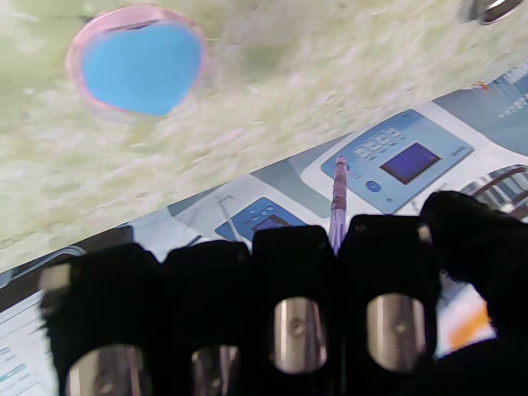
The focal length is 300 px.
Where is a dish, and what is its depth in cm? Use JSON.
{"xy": [136, 65], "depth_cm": 19.5}
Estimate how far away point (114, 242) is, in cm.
45.8
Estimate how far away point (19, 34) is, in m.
0.147
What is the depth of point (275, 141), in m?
0.430
